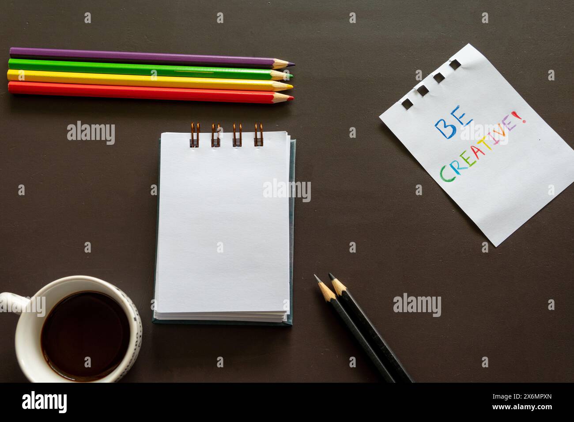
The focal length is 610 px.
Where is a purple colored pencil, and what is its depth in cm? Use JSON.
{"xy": [149, 58], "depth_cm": 37.8}
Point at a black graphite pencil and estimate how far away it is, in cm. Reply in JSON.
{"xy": [371, 332], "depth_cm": 36.6}
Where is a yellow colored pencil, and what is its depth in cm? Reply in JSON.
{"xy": [147, 80], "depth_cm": 37.6}
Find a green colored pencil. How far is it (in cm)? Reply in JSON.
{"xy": [145, 70], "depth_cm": 37.6}
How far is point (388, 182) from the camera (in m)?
0.381
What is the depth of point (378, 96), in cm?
38.5
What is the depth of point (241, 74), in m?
0.377
